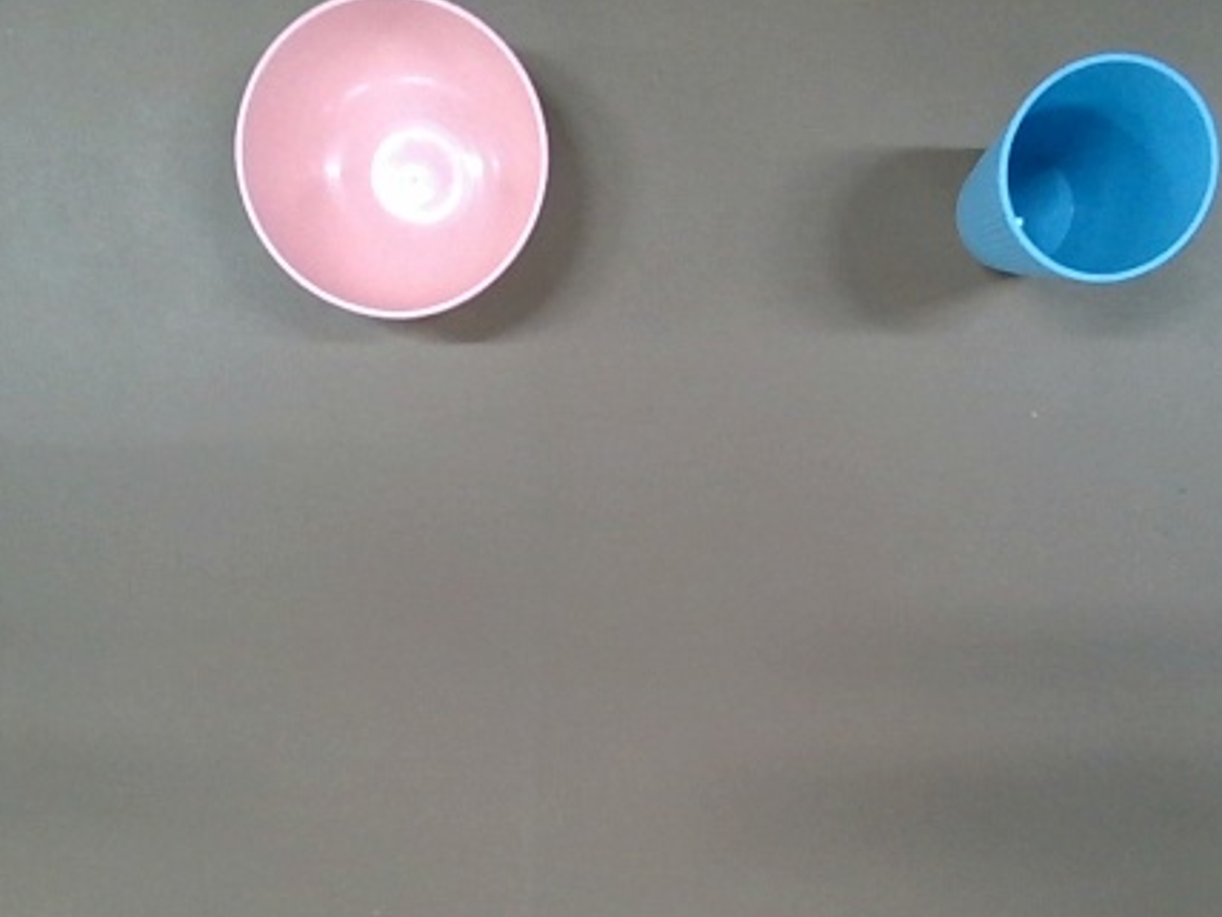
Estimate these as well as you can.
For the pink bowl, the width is 13.5 centimeters.
